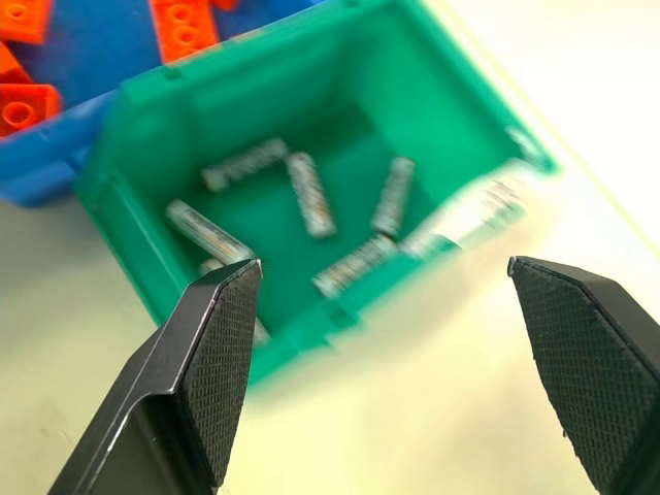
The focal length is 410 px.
The battery @ (x=315, y=208) is approximately 1.4 centimetres in width.
The camera is separated from the green bin by 22.6 centimetres.
The depth of the battery @ (x=315, y=208) is 22.2 centimetres.
Going straight from the battery @ (x=315, y=208) to the green bin @ (x=340, y=72) covers 7.8 centimetres.
